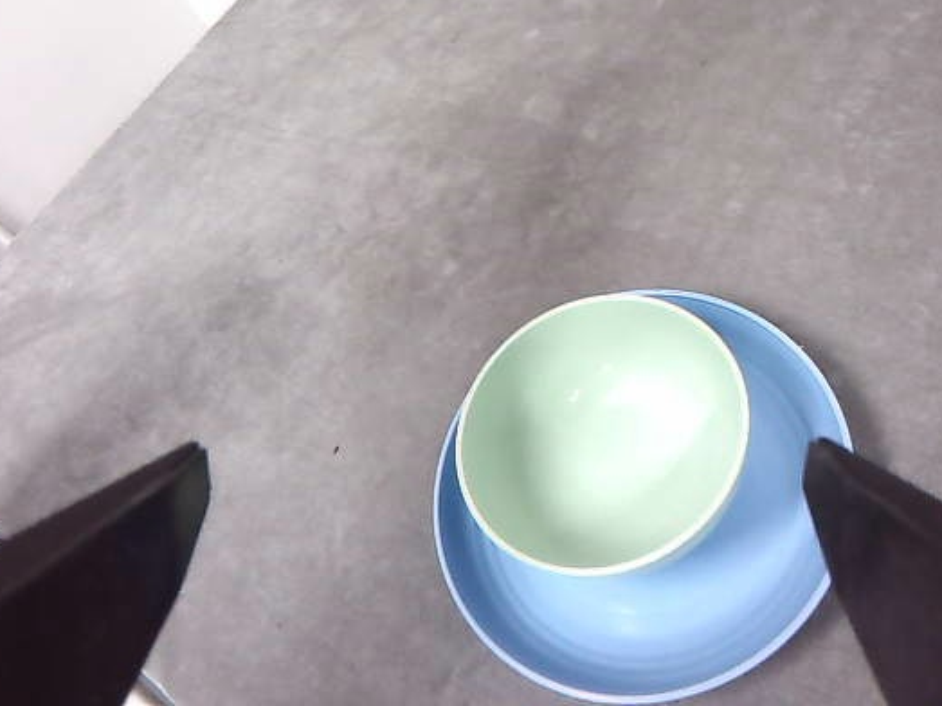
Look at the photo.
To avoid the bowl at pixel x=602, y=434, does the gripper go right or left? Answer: left
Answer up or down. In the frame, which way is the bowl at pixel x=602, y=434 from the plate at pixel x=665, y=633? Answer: up
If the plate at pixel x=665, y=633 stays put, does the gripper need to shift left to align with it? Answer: no
